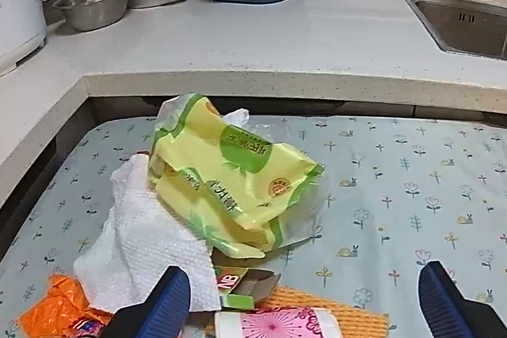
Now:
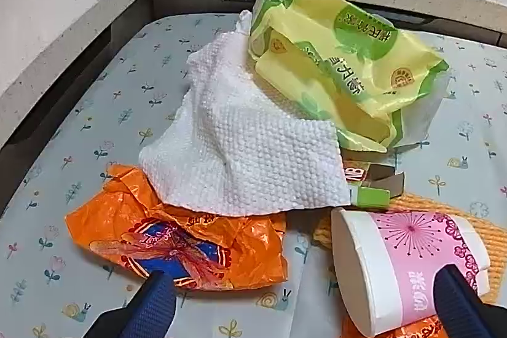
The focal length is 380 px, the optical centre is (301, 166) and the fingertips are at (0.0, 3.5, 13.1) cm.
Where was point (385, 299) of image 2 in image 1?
out of view
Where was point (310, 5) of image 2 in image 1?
[199, 127]
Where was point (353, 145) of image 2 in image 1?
[235, 253]
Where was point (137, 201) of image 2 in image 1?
[73, 304]
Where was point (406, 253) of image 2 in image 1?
out of view
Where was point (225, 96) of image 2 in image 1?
[131, 217]
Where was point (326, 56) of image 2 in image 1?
[205, 178]
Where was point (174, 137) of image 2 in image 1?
[99, 249]
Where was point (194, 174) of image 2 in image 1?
[110, 283]
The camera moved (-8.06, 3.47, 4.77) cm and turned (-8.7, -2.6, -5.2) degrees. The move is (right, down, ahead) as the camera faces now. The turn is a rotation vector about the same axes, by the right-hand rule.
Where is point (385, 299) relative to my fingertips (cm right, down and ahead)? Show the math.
Match in image 1: out of view, so can't triangulate
Depth ~ 17.8 cm
Right of the camera ~ 4.2 cm
Down from the camera ~ 6.7 cm
Offset = (right, down, depth) - fingertips = (4.2, 6.7, 17.8) - (0.0, 3.5, 13.1) = (4.2, 3.2, 4.7) cm
Between the fingers? no
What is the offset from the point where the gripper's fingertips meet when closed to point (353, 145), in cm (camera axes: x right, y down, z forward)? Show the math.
Match in image 1: (235, 253)
Lens distortion: small
With the camera's turn undone = (235, 253) rotated by (8.7, 2.6, 5.2) degrees = (249, 188)
Disparity in x = 249 - 353 = -104 px
Pixels from centre = 249 - 301 = -52 px
Depth = (focal length * move right - pixels from centre * move ahead) / disparity = (380 * (-8.06) - (-52) * 4.77) / (-104) = (-3062.8 - (-248.04)) / (-104) = -2814.76 / (-104) = 27.1 cm
Right of the camera = (x - centre x) * depth / focal length = (353 - 301) * 27.1 / 380 = 3.7 cm
Down from the camera = (y - centre y) * depth / focal length = (145 - 166) * 27.1 / 380 = -1.5 cm
Offset = (right, down, depth) - fingertips = (3.7, -1.5, 27.1) - (0.0, 3.5, 13.1) = (3.7, -5.0, 14.0) cm
Between the fingers? no
